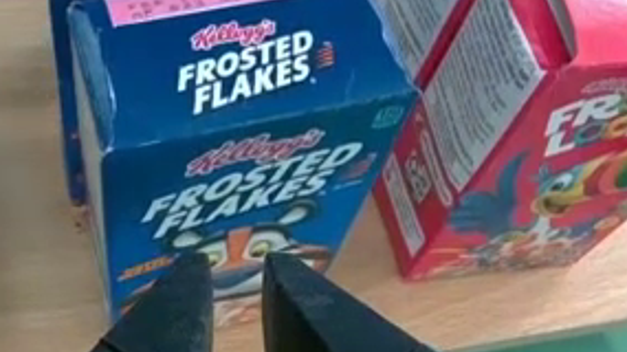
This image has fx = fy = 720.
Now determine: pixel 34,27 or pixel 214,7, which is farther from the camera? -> pixel 34,27
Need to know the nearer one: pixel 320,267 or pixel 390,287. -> pixel 320,267
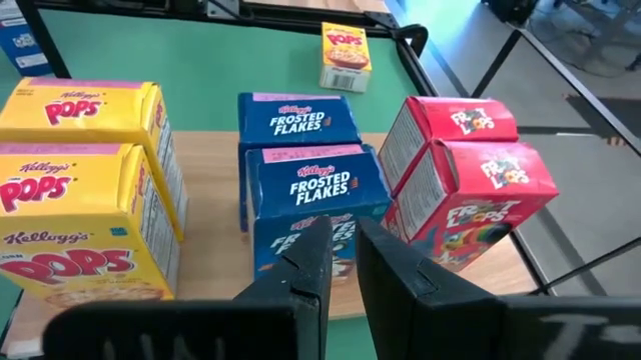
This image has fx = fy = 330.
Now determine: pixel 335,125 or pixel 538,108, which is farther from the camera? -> pixel 538,108
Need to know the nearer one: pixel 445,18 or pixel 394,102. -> pixel 394,102
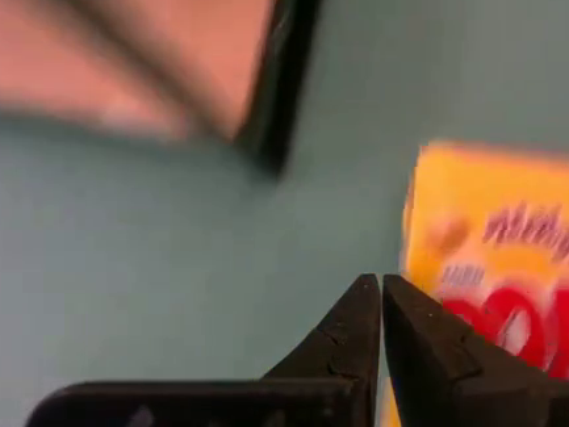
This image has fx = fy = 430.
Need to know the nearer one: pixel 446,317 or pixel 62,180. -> pixel 446,317
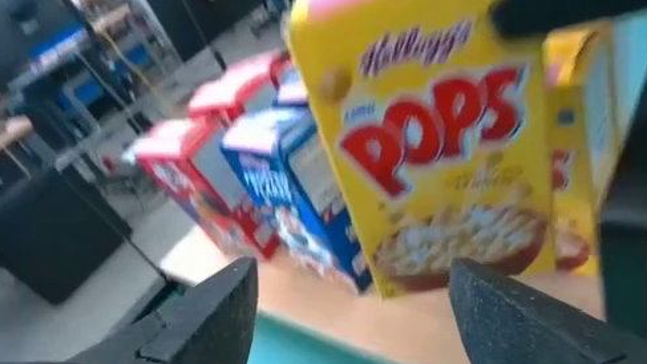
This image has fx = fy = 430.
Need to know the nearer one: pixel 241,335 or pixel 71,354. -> pixel 241,335
